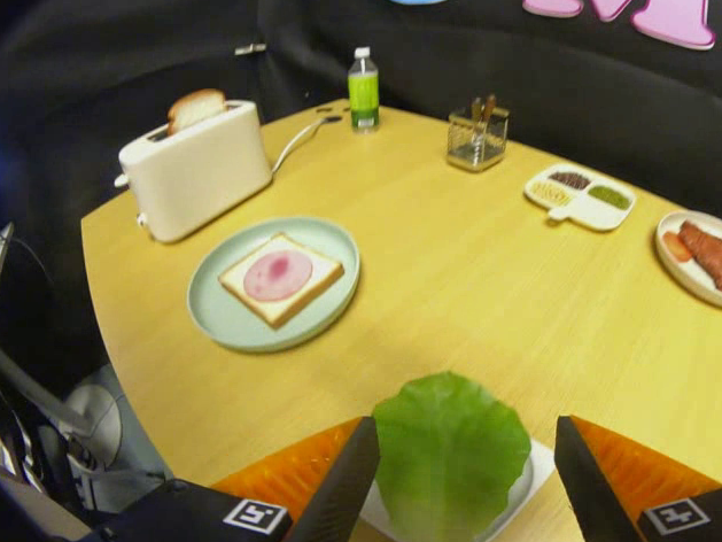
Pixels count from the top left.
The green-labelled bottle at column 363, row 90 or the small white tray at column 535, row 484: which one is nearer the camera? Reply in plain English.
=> The small white tray is nearer.
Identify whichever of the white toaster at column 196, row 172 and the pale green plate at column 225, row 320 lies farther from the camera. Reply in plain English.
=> The white toaster, I'd say.
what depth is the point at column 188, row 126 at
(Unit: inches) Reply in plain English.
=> It's roughly 18.3 inches from the lens.
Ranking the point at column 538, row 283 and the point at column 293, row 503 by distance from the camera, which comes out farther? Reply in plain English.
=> The farther one is the point at column 538, row 283.
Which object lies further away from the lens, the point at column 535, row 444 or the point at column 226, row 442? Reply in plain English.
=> The point at column 226, row 442, by depth.
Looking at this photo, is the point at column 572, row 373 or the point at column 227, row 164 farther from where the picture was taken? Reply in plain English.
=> I think the point at column 227, row 164.
